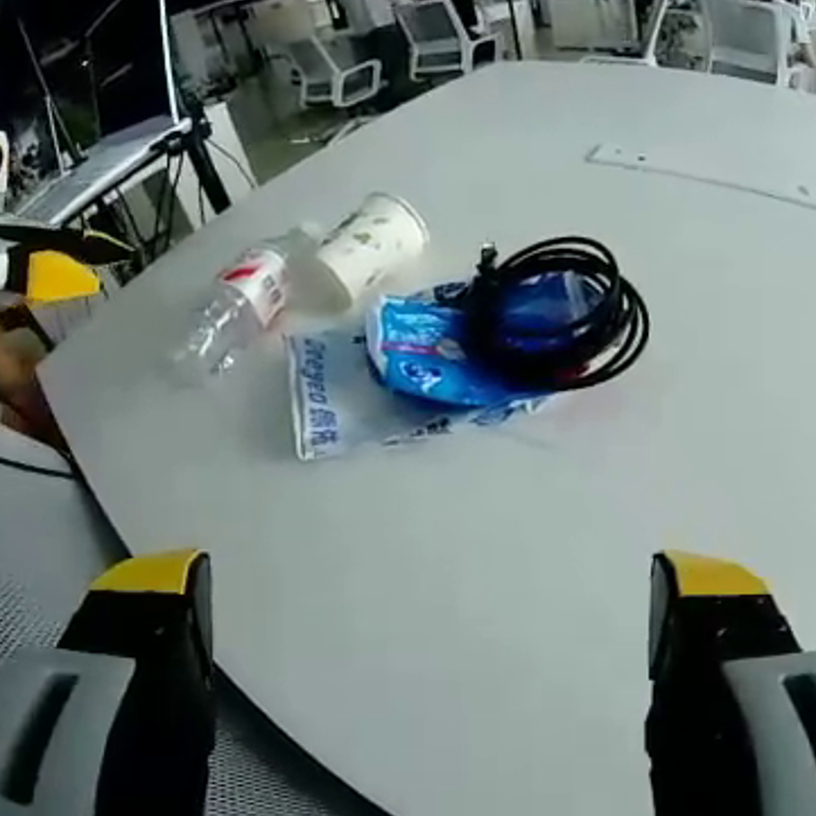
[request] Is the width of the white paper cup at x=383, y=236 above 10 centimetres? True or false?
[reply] false
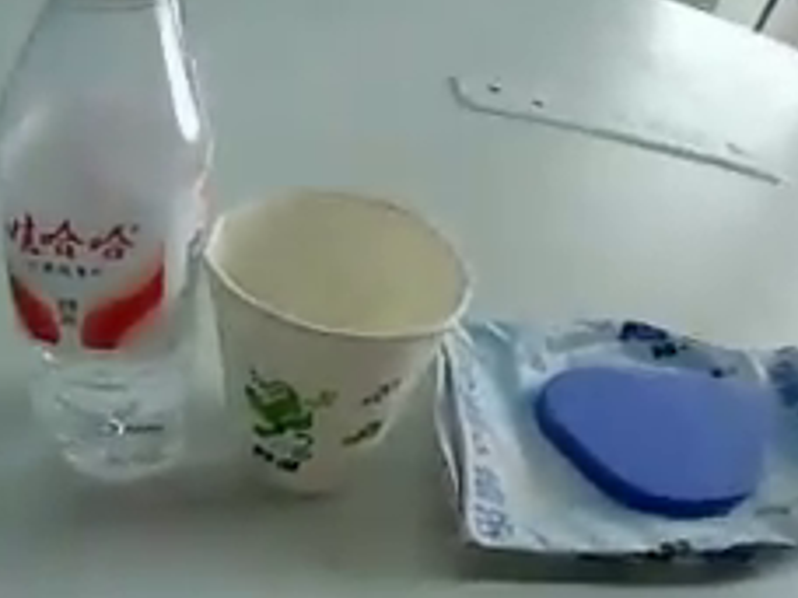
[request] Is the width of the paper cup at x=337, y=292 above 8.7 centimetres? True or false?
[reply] false
